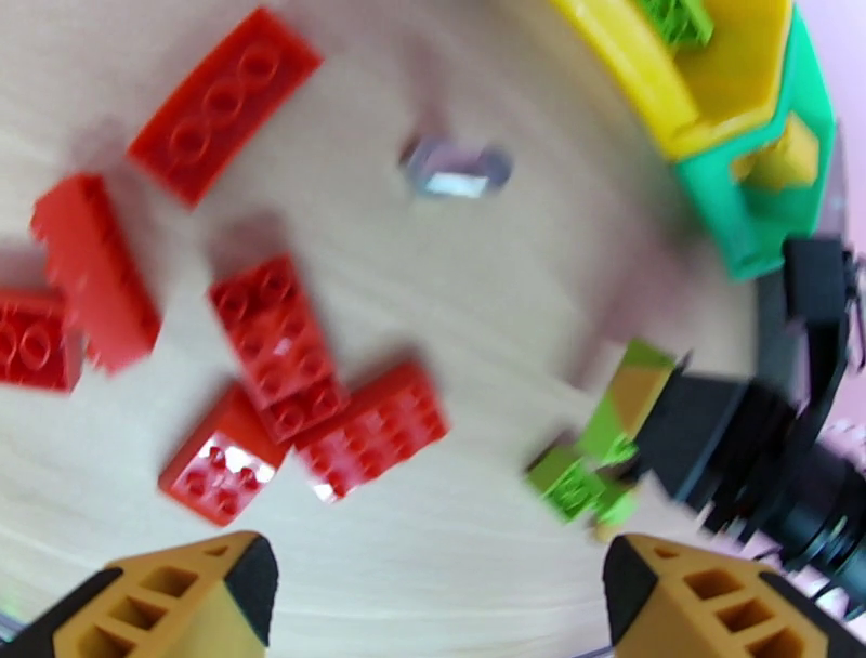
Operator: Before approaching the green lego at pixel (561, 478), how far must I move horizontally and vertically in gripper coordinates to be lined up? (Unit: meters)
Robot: 0.07 metres right, then 0.10 metres down
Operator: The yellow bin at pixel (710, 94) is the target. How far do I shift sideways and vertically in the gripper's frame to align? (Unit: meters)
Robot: 0.14 metres right, then 0.12 metres up
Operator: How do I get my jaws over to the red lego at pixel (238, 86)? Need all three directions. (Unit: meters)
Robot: 0.06 metres left, then 0.10 metres up, then 0.08 metres forward
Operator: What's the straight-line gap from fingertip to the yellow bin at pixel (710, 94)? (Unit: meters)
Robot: 0.25 metres
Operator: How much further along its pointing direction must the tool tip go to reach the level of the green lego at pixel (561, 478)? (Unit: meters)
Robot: 0.13 metres
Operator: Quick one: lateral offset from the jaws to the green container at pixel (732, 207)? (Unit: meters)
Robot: 0.17 metres right
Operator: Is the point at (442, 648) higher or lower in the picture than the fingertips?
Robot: lower
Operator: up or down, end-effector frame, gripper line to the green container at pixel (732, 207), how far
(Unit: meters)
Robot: 0.05 metres up
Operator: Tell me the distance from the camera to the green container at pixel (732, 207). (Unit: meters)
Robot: 0.21 metres
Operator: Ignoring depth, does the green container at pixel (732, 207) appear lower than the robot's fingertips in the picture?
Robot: no
